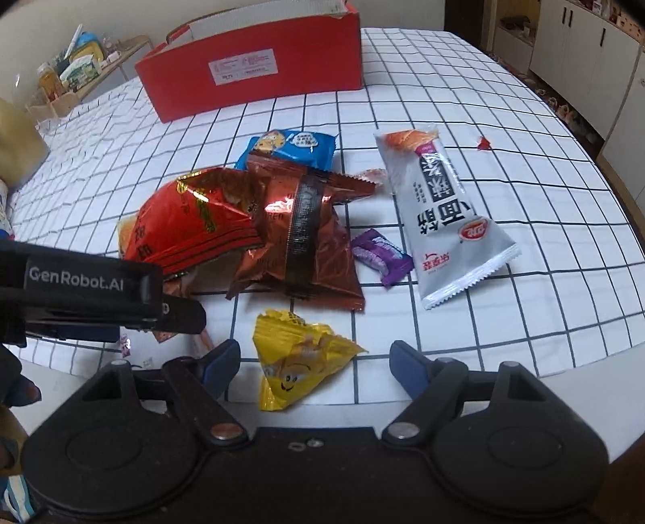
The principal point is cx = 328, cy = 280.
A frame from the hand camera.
What is the position of the purple candy in cm, measured from the camera along the axes x right, y down, z forward?

(4.0, -1.2, 18.4)

Where in 3D space is the yellow packet, relative to the camera? Use the camera axes x right, y down, z forward and give the answer in cm.

(-0.8, 3.5, 12.4)

